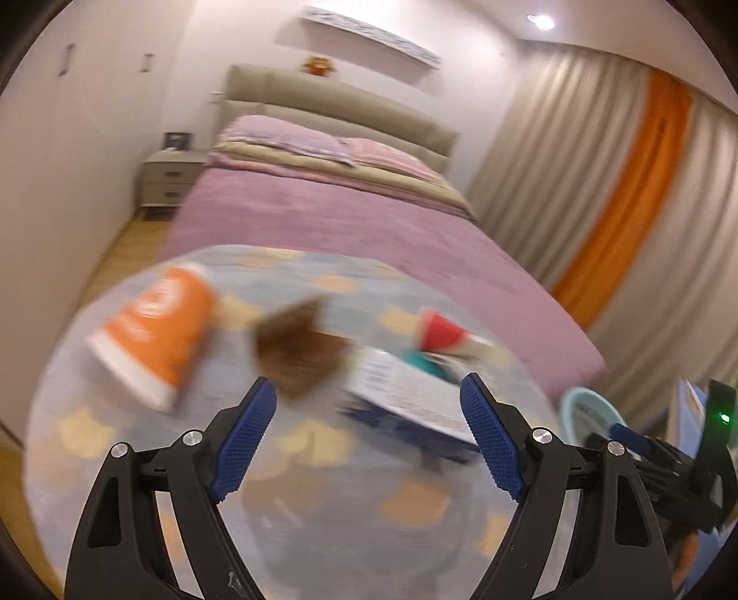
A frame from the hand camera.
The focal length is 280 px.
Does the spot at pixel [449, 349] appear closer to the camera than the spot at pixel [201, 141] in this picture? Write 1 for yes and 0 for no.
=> 1
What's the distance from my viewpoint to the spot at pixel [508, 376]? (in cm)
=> 33.9
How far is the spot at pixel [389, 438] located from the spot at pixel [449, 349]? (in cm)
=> 10.5
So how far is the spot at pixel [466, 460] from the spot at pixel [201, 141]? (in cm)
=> 236.5
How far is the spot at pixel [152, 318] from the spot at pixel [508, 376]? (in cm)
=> 39.7
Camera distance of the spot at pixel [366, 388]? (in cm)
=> 21.2
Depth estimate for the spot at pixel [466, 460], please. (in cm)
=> 22.2
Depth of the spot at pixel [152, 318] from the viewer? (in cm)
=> 16.8
